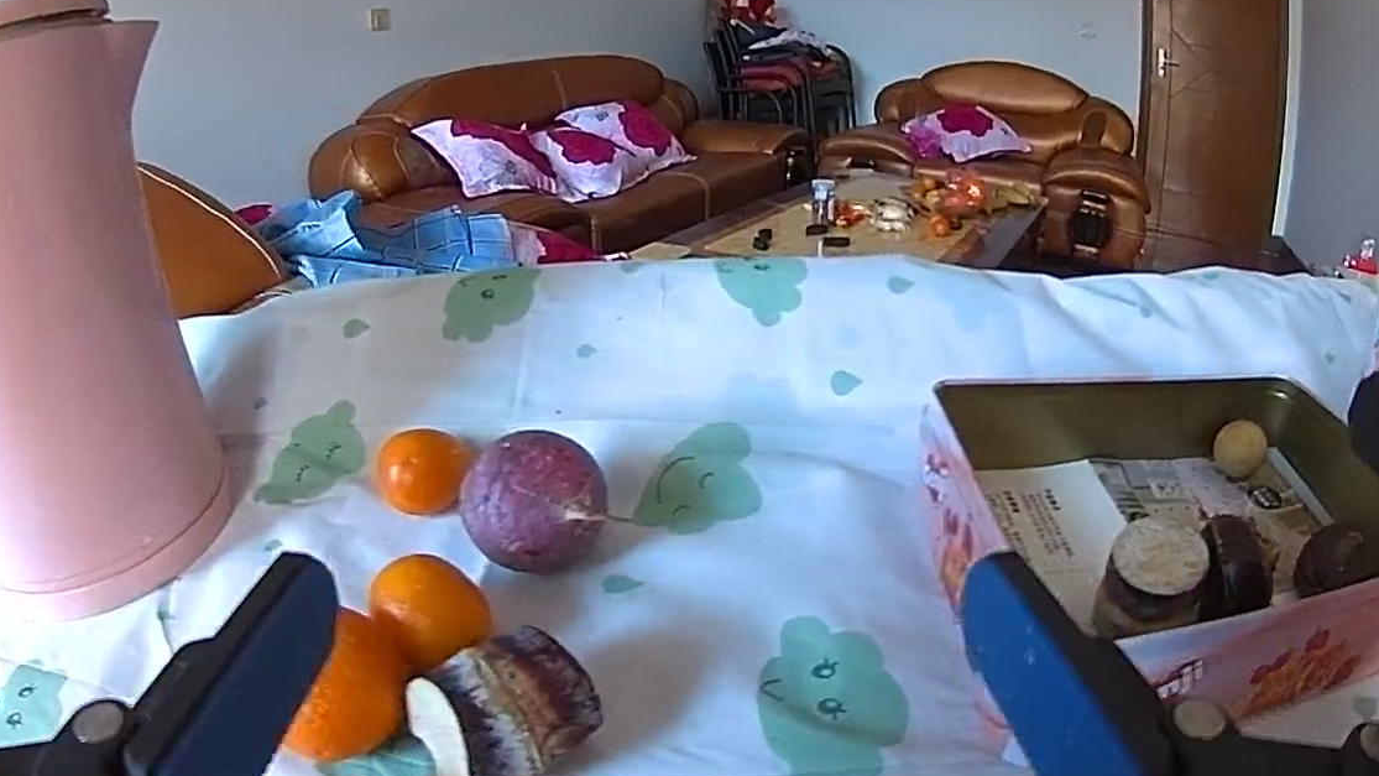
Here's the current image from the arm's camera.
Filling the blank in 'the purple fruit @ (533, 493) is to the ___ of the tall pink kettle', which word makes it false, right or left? left
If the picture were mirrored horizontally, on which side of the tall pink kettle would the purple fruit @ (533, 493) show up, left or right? left
